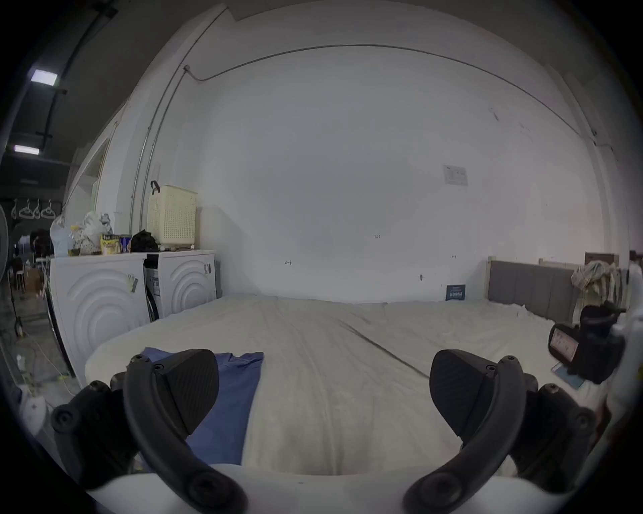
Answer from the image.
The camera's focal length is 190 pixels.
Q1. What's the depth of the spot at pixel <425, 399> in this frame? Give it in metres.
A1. About 0.35 meters.

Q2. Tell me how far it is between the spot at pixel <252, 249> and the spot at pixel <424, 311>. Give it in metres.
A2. I'd say 1.30 meters.

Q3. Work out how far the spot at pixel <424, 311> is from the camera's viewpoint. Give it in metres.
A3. Depth: 1.00 meters.

